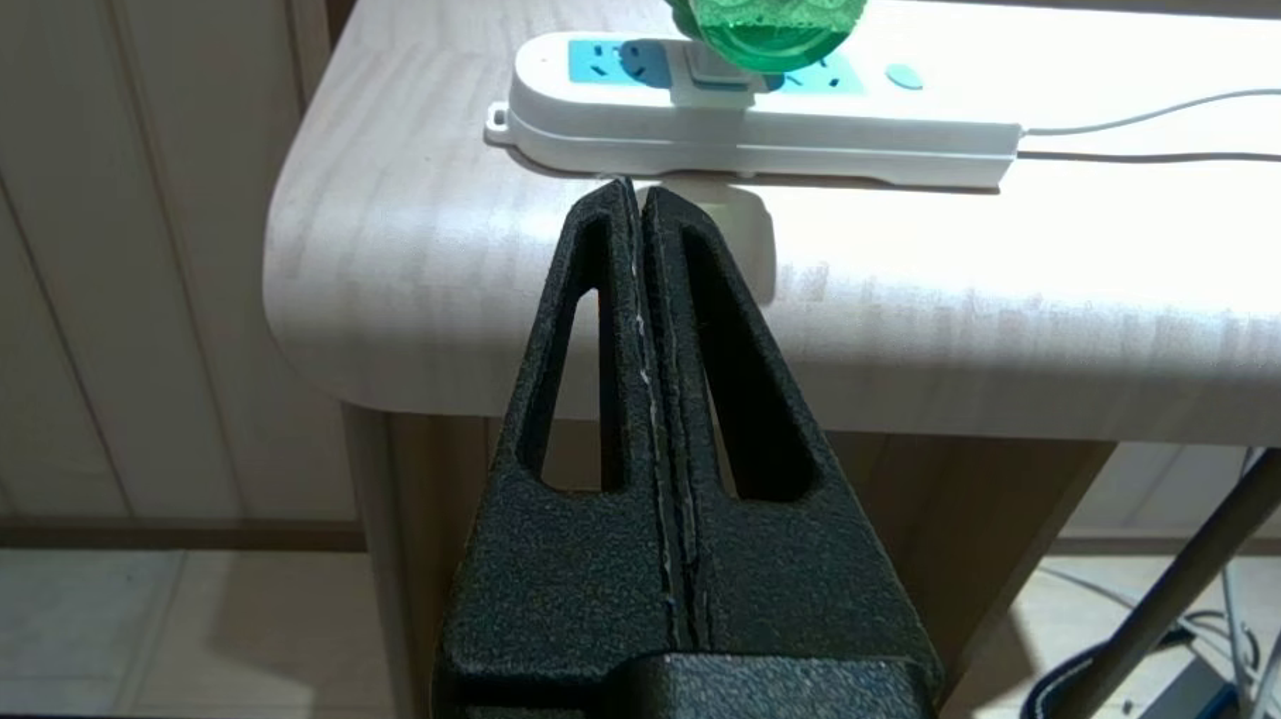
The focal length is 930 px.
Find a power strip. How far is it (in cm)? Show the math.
Pixel: (628, 103)
Opposite edges: (506, 99), (1008, 119)
Span in pixels = √((1008 - 506)² + (119 - 99)²) = 502 px
True span ≈ 16.0 cm
Distance from the camera = focal length · true span / span in pixels = 930 · 16.0 / 502 = 29.6 cm
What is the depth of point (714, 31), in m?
0.234
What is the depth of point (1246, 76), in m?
0.382
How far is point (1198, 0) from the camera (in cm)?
44.9
